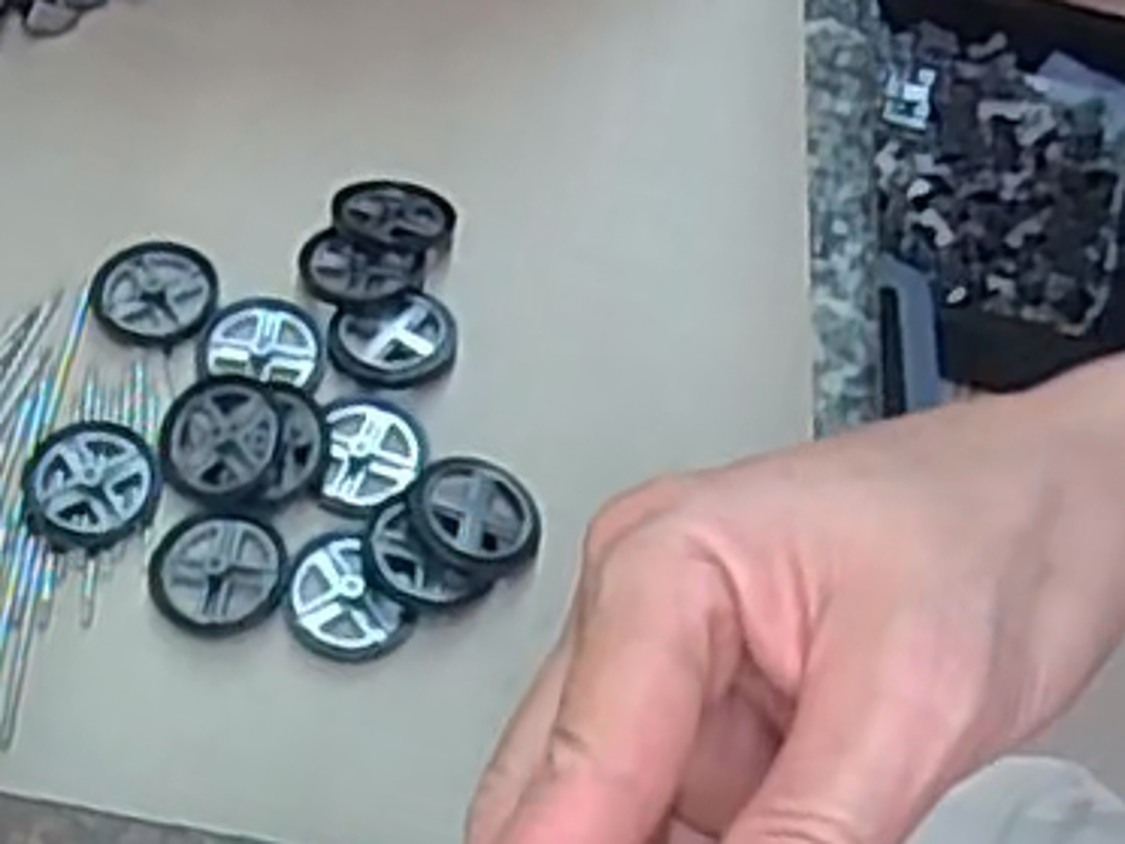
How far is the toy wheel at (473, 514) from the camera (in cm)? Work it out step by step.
Endpoints: (420, 472), (532, 561)
Actual span ≈ 2.9 cm
Apparent span = √((532 − 420)² + (561 − 472)²) = 143 px
Focal length ≈ 1790 px
Distance from the camera = focal length × actual span ÷ apparent span = 1790 × 2.9 ÷ 143 = 36.3 cm
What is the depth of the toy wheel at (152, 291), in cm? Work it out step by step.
Endpoints: (86, 297), (219, 297)
Actual span ≈ 2.9 cm
Apparent span = 219 − 86 = 133 px
Distance from the camera = focal length × actual span ÷ apparent span = 1790 × 2.9 ÷ 133 = 39.0 cm
